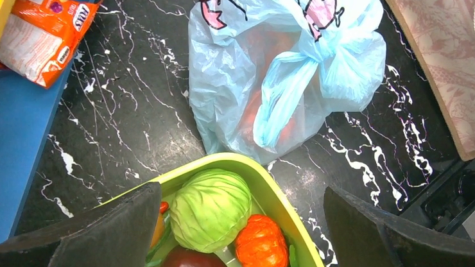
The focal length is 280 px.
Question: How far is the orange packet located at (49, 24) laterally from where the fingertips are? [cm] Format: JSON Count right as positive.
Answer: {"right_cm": -21.2}

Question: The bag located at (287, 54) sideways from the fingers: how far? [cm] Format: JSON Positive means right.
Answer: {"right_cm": 4.2}

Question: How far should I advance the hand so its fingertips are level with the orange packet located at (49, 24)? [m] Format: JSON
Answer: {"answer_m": 0.220}

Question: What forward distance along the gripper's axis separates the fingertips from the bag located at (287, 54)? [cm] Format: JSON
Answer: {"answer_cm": 16.2}

